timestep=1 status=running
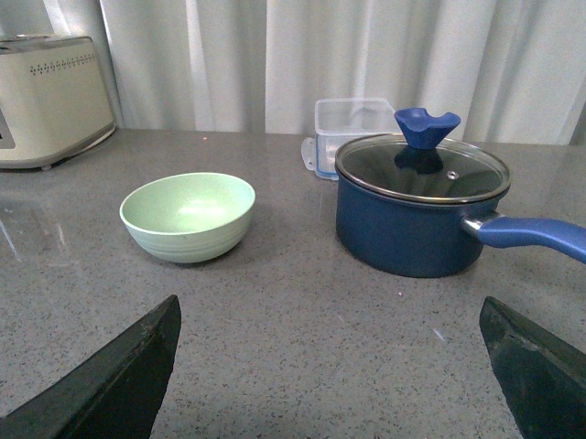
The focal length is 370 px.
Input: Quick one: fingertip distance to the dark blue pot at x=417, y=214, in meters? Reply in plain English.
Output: That's about 0.233 meters.
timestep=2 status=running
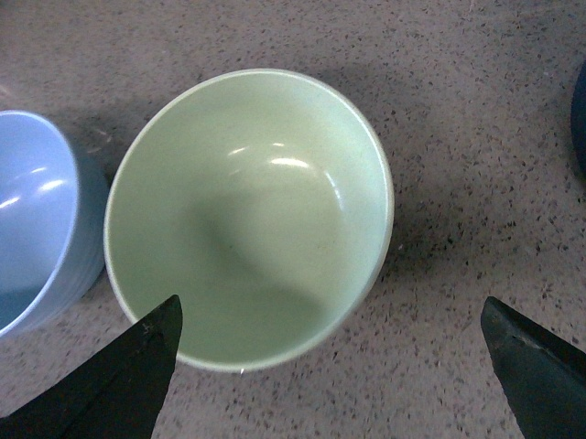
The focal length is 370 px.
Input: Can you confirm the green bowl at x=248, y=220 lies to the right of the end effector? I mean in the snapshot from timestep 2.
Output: nope
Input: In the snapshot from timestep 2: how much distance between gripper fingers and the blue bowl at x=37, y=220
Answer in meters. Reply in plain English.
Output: 0.243 meters in a straight line.
